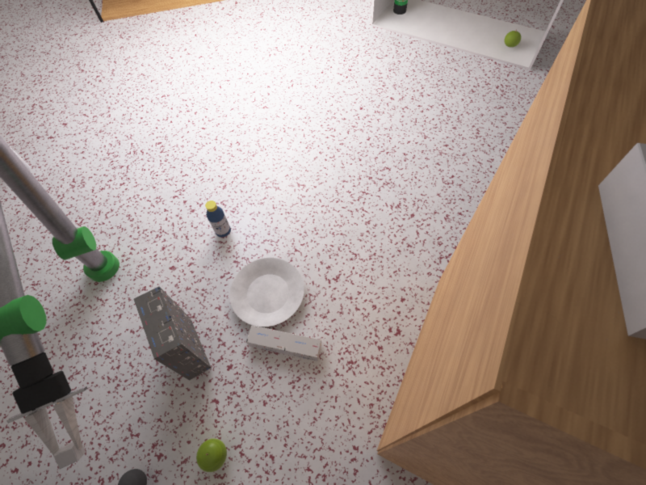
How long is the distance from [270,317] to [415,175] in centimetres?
66.0

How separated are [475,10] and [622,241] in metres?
1.93

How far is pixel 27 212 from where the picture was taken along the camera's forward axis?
4.033 feet

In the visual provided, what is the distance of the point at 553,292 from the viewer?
9.09 inches

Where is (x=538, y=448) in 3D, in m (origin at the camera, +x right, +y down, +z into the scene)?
(0.134, 0.128, 0.235)

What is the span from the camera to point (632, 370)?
20.6cm

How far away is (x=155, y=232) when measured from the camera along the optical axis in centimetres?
117.1

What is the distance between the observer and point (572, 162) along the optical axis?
0.930 ft

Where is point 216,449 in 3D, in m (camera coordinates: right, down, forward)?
(-0.229, 0.443, 0.807)

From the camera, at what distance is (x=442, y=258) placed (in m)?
1.09

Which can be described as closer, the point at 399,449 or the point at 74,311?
the point at 399,449

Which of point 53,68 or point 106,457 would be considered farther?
point 53,68

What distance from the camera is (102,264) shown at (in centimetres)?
106.2

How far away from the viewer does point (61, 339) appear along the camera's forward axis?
1.00 metres

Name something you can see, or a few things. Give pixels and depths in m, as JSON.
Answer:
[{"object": "block", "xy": [68, 455], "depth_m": 0.652}, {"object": "bottle", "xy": [217, 219], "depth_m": 1.076}, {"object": "box", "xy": [284, 343], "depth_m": 0.939}]

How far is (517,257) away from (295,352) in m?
0.74

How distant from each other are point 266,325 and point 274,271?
0.17m

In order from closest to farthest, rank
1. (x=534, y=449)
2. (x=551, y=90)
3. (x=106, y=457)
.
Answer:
(x=534, y=449) → (x=551, y=90) → (x=106, y=457)
